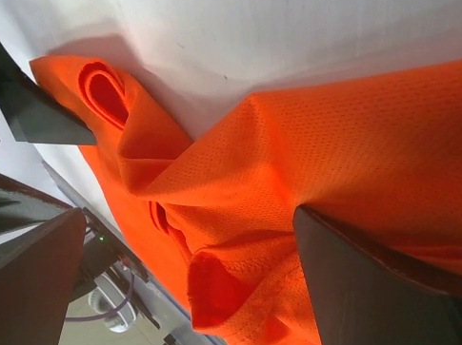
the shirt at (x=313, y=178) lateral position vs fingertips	3.9 cm right
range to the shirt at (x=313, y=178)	11.7 cm
